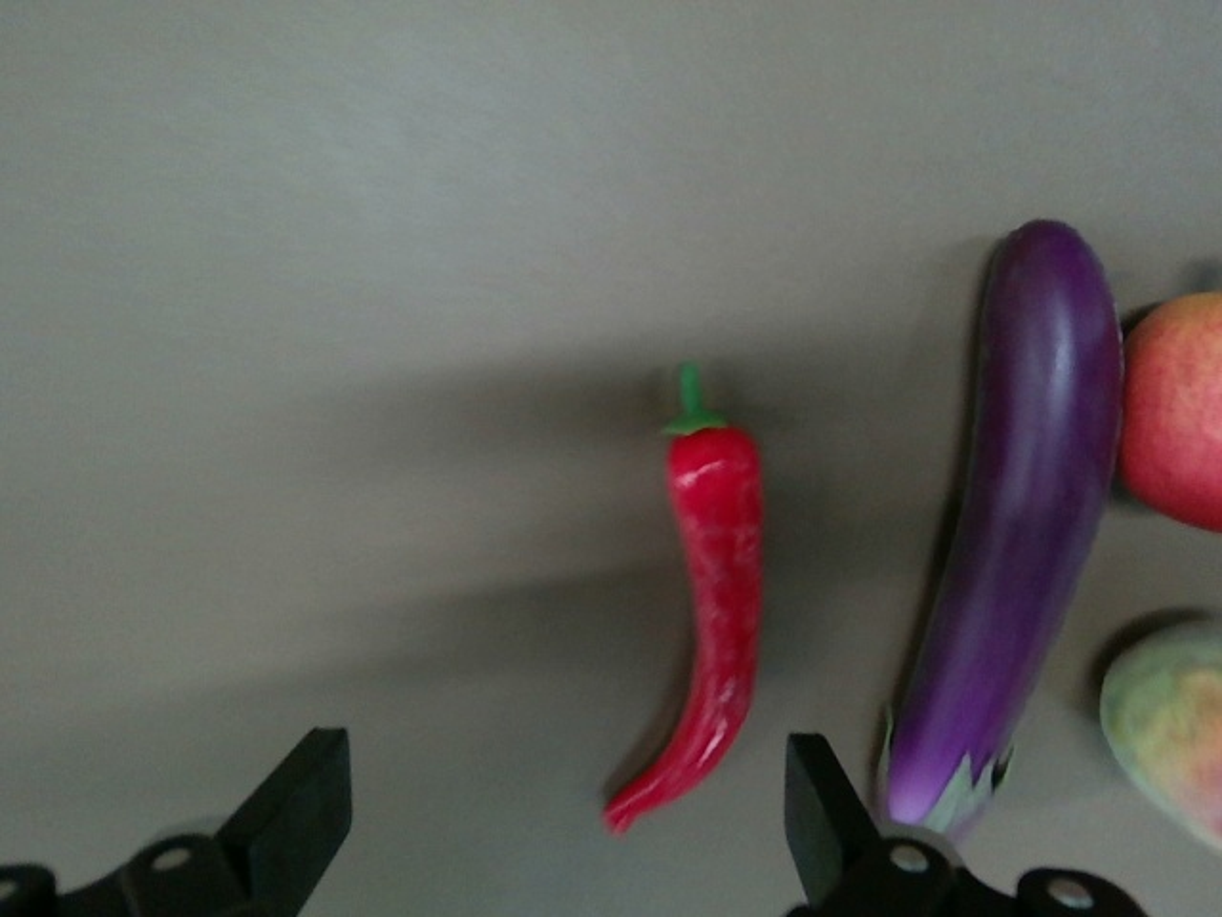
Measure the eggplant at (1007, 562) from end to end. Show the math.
Physical size: about 21.3 cm
Opposite edges: (947, 832), (1081, 240)
Apparent size = sqrt((1081 - 947)^2 + (832 - 240)^2) = 607 px
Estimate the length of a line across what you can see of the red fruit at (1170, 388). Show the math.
Physical size: about 6.6 cm
Opposite edges: (1170, 302), (1170, 516)
Apparent size = 516 - 302 = 214 px
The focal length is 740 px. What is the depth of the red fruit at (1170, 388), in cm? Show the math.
Depth = focal length * physical size / apparent size = 740 * 6.6 / 214 = 22.8 cm
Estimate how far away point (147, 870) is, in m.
0.10
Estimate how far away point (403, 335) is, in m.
0.23
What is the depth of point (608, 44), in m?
0.21
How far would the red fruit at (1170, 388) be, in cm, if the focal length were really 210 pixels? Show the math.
Depth = focal length * physical size / apparent size = 210 * 6.6 / 214 = 6.5 cm
